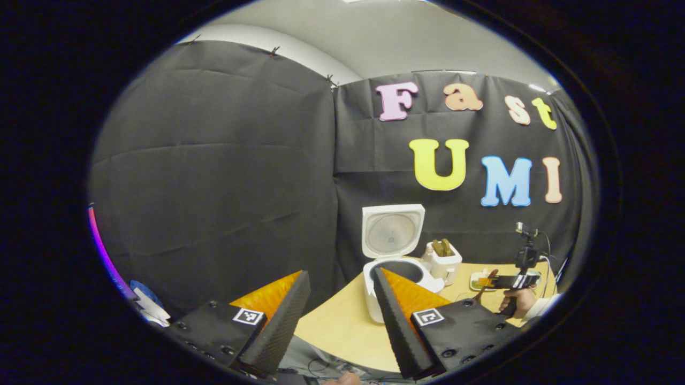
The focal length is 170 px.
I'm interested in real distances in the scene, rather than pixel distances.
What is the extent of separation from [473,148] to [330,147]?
1007 mm

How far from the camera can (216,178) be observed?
1.970 ft

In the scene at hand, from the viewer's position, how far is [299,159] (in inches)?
39.42

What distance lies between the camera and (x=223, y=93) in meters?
0.548

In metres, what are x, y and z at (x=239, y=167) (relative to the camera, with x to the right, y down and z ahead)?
(-0.483, -0.153, 0.693)

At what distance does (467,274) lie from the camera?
0.666m

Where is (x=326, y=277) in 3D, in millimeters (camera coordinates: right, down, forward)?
(-117, 698, 1164)

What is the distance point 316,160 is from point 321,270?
0.888 meters

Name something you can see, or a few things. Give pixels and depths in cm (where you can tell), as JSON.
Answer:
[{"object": "cooker", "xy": [393, 267], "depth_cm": 69.9}, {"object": "spoon", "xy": [481, 292]}]

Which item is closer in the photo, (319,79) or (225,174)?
(225,174)

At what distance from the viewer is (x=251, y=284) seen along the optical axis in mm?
703

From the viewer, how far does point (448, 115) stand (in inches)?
33.29

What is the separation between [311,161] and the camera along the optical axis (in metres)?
1.078

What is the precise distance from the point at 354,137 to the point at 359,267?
114.0cm

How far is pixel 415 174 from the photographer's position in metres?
1.010

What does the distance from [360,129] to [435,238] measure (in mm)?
1020

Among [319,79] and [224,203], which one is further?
[319,79]
